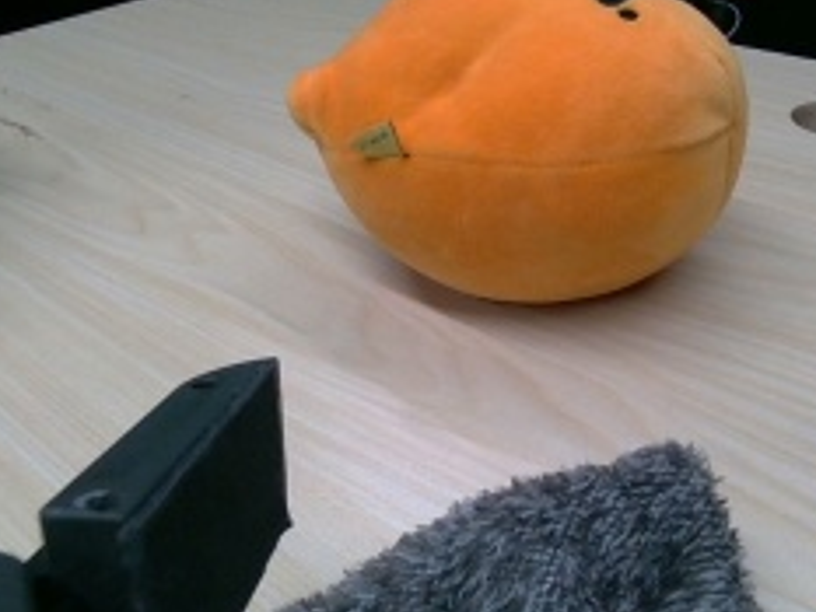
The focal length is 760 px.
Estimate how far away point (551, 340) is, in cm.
25.7
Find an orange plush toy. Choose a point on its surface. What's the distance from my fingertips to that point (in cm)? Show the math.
Where the fingertips would meet: pixel (549, 390), depth ≈ 11.2 cm
Orange plush toy: pixel (523, 113), depth ≈ 21.6 cm
Ahead = object depth - fingertip depth = 21.6 - 11.2 = 10.4 cm
Right of the fingertips ≈ 0.1 cm
Down from the fingertips ≈ -7.3 cm
Straight-line distance = √(ahead² + right² + down²) = √(10.4² + 0.1² + (-7.3)²) = 12.7 cm
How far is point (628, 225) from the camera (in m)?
0.231
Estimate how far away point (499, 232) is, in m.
0.232
